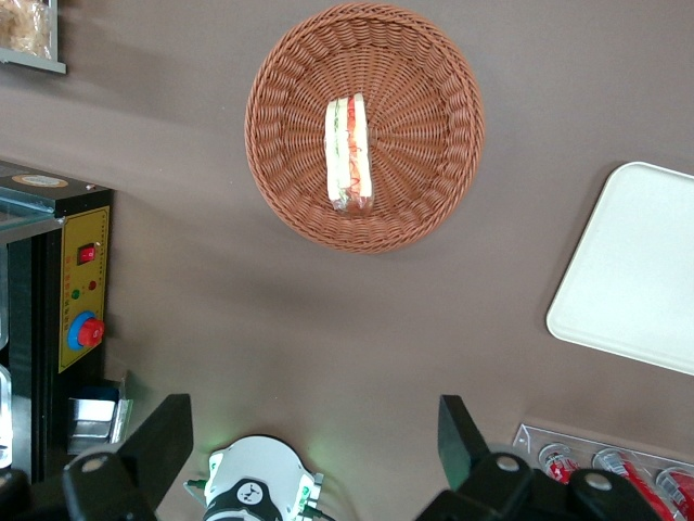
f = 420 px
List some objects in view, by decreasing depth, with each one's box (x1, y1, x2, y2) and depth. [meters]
1. white tray: [547, 162, 694, 374], 0.598 m
2. brown wicker basket: [245, 3, 484, 253], 0.538 m
3. black yellow machine: [0, 162, 113, 482], 0.507 m
4. plastic bread bag: [325, 93, 374, 216], 0.475 m

